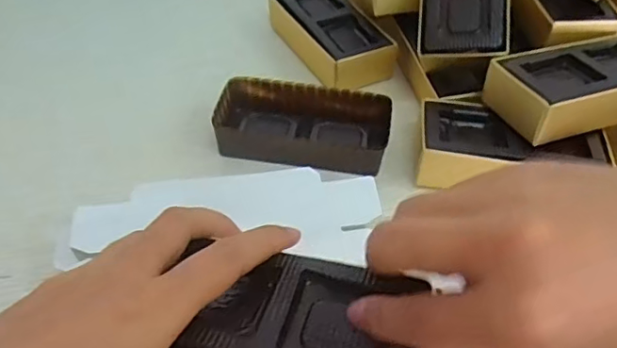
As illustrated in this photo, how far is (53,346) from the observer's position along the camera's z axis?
0.171m

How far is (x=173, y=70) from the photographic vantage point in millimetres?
448

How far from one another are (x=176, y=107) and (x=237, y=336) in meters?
0.246

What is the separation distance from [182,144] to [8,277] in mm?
137

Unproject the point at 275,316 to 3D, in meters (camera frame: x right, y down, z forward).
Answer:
(-0.012, 0.053, 0.209)

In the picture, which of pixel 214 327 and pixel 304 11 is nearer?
pixel 214 327

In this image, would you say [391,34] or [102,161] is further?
[391,34]

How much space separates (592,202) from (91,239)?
0.738 ft

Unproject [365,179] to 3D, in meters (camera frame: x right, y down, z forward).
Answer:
(0.031, 0.003, 0.303)

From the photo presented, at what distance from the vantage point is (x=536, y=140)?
1.107 ft

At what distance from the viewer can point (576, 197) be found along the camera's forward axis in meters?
0.161

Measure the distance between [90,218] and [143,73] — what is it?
190 millimetres

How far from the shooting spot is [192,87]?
432mm

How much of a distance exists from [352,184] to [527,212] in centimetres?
15.3

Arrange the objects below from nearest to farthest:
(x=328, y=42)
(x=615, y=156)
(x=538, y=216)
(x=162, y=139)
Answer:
(x=538, y=216)
(x=615, y=156)
(x=162, y=139)
(x=328, y=42)

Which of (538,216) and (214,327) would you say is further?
(214,327)

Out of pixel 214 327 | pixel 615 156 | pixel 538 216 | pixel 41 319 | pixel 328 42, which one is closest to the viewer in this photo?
pixel 538 216

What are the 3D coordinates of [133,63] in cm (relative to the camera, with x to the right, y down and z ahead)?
(-14.1, -8.9, 45.3)

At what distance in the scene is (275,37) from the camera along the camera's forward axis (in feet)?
1.598

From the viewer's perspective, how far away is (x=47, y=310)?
0.623 feet

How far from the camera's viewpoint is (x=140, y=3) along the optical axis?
20.49 inches

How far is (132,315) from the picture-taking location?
0.185 metres

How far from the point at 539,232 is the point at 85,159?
0.309 meters
